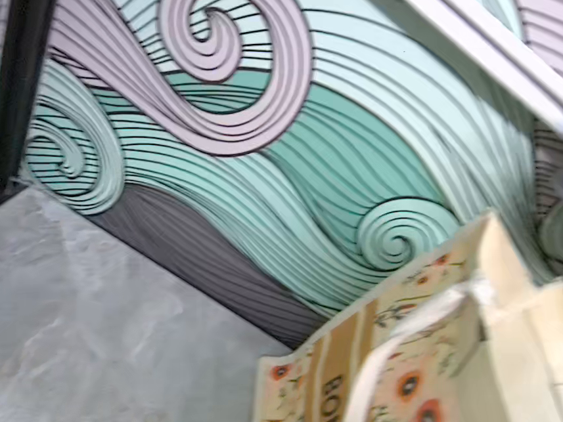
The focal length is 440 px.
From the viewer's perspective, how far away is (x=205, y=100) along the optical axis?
492 mm

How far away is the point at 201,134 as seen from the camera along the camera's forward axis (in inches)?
19.98

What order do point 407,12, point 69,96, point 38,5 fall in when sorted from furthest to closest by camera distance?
point 69,96, point 38,5, point 407,12

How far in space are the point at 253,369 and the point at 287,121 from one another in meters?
0.268

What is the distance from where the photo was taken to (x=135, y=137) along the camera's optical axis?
52.0cm

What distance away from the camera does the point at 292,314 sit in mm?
587

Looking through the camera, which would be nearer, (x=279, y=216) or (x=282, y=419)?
(x=282, y=419)

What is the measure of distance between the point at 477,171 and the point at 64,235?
458 mm

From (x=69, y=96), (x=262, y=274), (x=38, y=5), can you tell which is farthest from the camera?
(x=262, y=274)

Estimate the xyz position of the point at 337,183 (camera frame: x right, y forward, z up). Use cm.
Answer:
(6.3, 50.7, 2.5)

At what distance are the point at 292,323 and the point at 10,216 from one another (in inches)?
13.95

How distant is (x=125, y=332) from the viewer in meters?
0.455

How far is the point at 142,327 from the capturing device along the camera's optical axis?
470mm

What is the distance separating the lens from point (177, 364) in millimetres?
459

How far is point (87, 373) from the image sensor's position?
1.310 feet

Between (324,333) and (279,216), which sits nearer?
(324,333)

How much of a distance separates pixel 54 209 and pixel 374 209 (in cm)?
37.2

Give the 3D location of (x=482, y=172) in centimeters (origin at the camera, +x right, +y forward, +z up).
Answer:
(21.1, 47.6, 3.4)

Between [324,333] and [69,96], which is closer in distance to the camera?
[324,333]

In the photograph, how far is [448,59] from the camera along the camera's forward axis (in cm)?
43.6

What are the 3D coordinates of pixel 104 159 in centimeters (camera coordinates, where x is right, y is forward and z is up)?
(-20.9, 53.7, 5.3)

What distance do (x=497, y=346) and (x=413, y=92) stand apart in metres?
0.266

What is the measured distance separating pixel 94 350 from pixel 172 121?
242 millimetres
